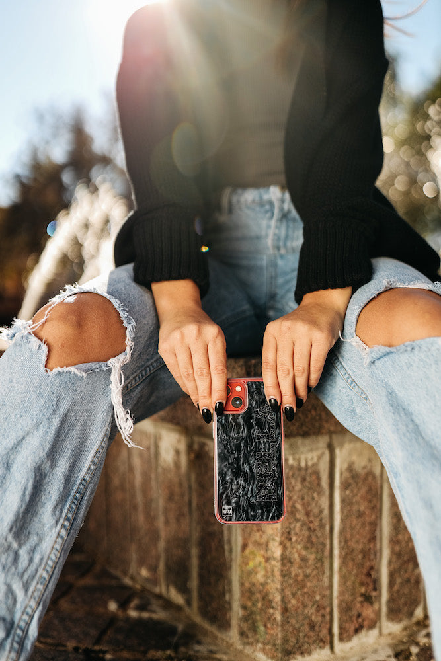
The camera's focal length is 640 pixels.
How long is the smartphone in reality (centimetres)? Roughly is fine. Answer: 15 centimeters
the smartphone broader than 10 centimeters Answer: No
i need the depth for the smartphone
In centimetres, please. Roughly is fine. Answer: 66 centimeters
